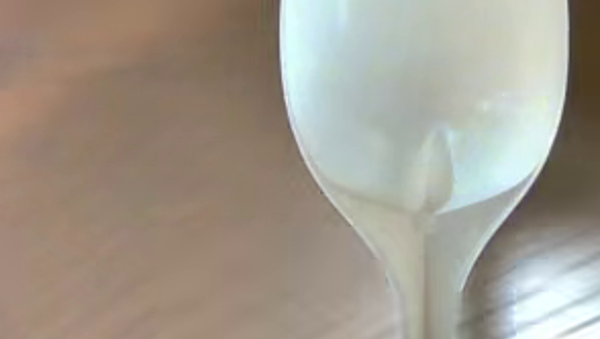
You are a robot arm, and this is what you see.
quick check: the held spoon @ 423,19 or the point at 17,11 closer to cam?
The held spoon @ 423,19.

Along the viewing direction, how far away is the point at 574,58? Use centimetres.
Approximately 10.8 centimetres.

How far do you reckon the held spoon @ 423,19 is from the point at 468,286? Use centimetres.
Approximately 5.4 centimetres.

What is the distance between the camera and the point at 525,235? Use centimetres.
Approximately 11.9 centimetres.

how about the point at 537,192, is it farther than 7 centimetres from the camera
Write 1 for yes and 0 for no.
1

